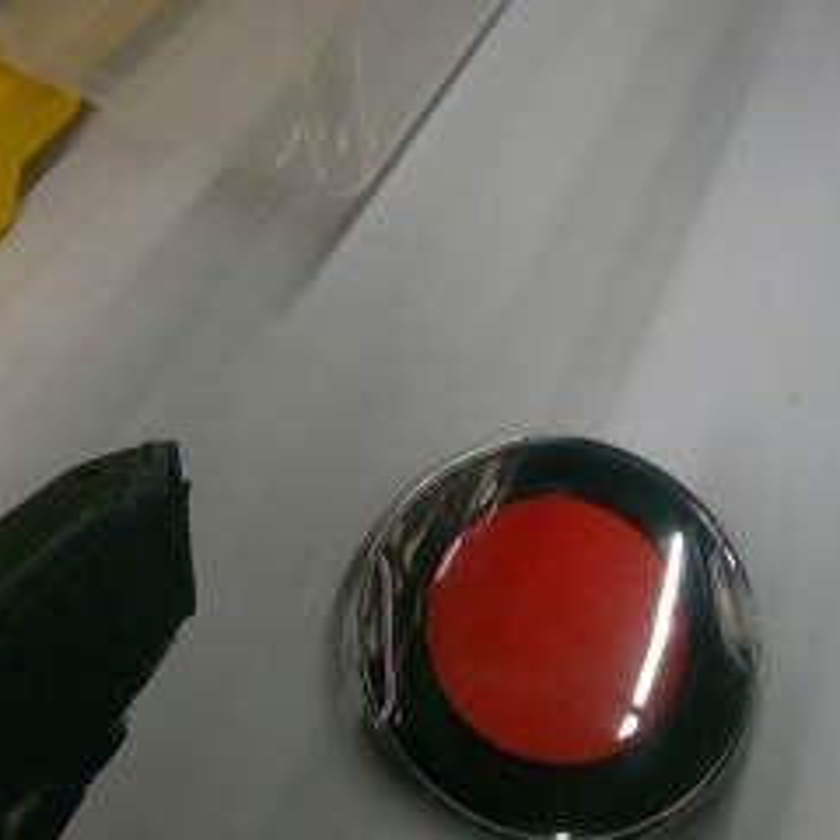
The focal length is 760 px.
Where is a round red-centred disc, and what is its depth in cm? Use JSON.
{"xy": [554, 621], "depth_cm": 11.8}
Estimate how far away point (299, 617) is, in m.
0.123
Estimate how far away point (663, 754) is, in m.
0.110
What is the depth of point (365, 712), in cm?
11.6
